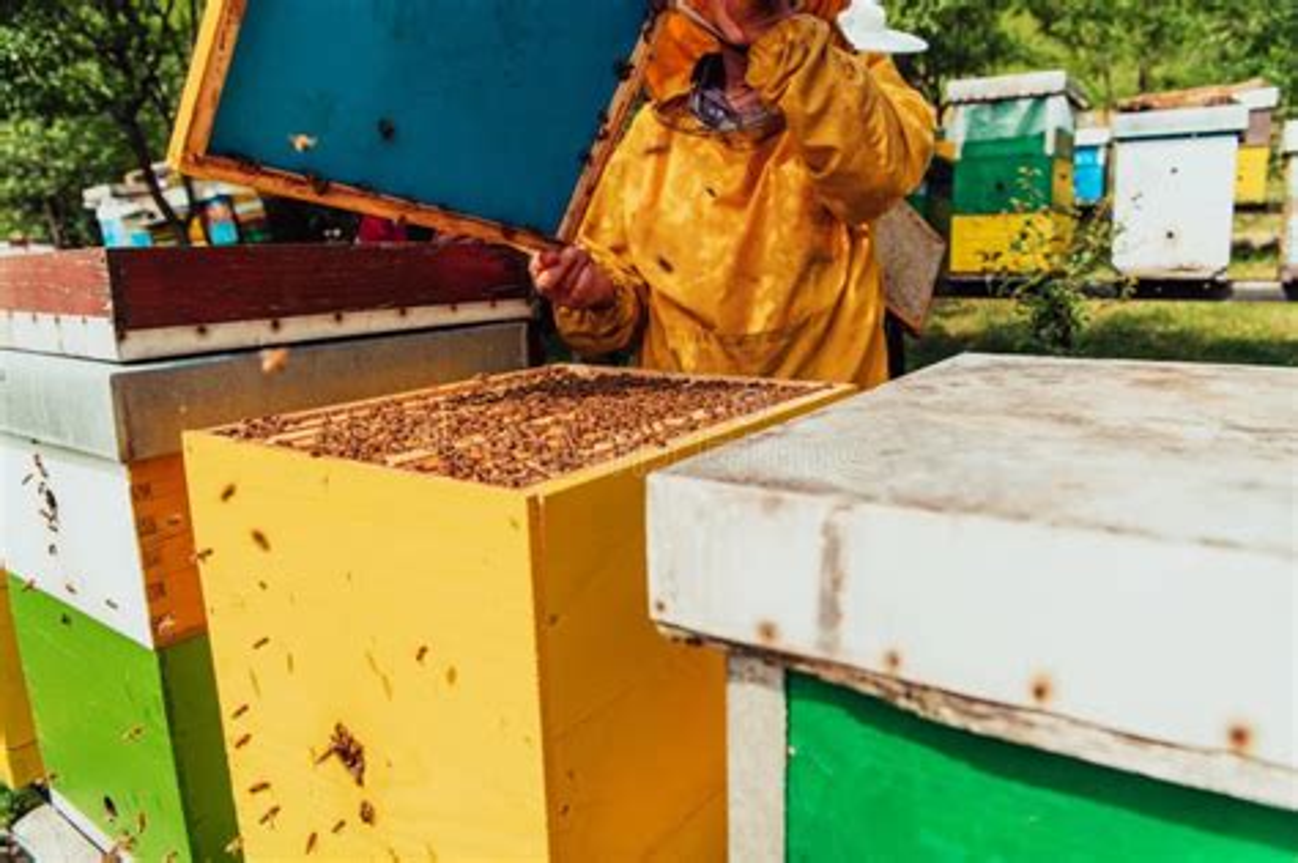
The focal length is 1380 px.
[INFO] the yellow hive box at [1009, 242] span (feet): 1.4
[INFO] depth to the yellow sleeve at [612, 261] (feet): 8.2
